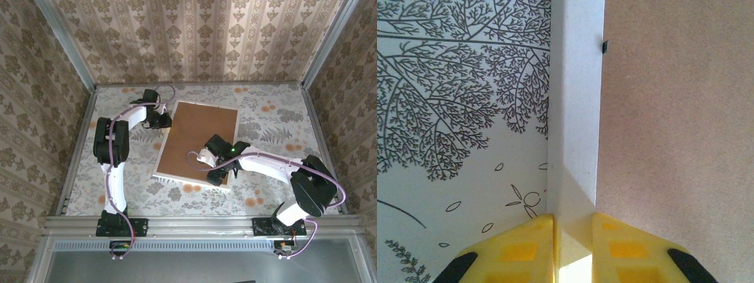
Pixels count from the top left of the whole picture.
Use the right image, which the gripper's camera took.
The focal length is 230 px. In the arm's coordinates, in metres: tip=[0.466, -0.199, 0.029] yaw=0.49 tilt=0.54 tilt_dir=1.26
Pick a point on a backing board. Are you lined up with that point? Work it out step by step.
Backing board: pixel (677, 148)
Going straight down, the gripper lands at: (571, 226)
Gap right in the image ~ 0.061 m
Gap up in the image ~ 0.027 m
Image right, in the arm's axes = (cos(yaw), sin(yaw)) = (cos(0.49), sin(0.49)) = (0.882, 0.471)
Image up, in the arm's axes = (-sin(yaw), cos(yaw)) = (-0.471, 0.882)
Move = gap right * image right + gap up * image up = 0.061 * (0.882, 0.471) + 0.027 * (-0.471, 0.882) = (0.041, 0.053) m
Goal = tip + move = (0.466, -0.199) + (0.041, 0.053) = (0.507, -0.146) m
Distance to move = sqrt(0.041**2 + 0.053**2) = 0.067 m
Lined up (within 0.02 m)? 0.067 >= 0.02, so no
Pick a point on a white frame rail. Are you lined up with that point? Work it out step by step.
White frame rail: pixel (574, 118)
Going straight down, the gripper lands at: (571, 226)
Gap right in the image ~ -0.002 m
Gap up in the image ~ 0.044 m
Image right, in the arm's axes = (cos(yaw), sin(yaw)) = (cos(0.49), sin(0.49)) = (0.882, 0.471)
Image up, in the arm's axes = (-sin(yaw), cos(yaw)) = (-0.471, 0.882)
Move = gap right * image right + gap up * image up = -0.002 * (0.882, 0.471) + 0.044 * (-0.471, 0.882) = (-0.022, 0.038) m
Goal = tip + move = (0.466, -0.199) + (-0.022, 0.038) = (0.444, -0.161) m
Distance to move = sqrt((-0.022)**2 + 0.038**2) = 0.044 m
Lined up (within 0.02 m)? 0.044 >= 0.02, so no
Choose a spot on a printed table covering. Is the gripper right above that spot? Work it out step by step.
Printed table covering: pixel (454, 118)
Going straight down, the gripper lands at: (571, 226)
Gap right in the image ~ -0.042 m
Gap up in the image ~ 0.044 m
Image right, in the arm's axes = (cos(yaw), sin(yaw)) = (cos(0.49), sin(0.49)) = (0.882, 0.471)
Image up, in the arm's axes = (-sin(yaw), cos(yaw)) = (-0.471, 0.882)
Move = gap right * image right + gap up * image up = -0.042 * (0.882, 0.471) + 0.044 * (-0.471, 0.882) = (-0.058, 0.019) m
Goal = tip + move = (0.466, -0.199) + (-0.058, 0.019) = (0.408, -0.180) m
Distance to move = sqrt((-0.058)**2 + 0.019**2) = 0.061 m
Lined up (within 0.02 m)? 0.061 >= 0.02, so no
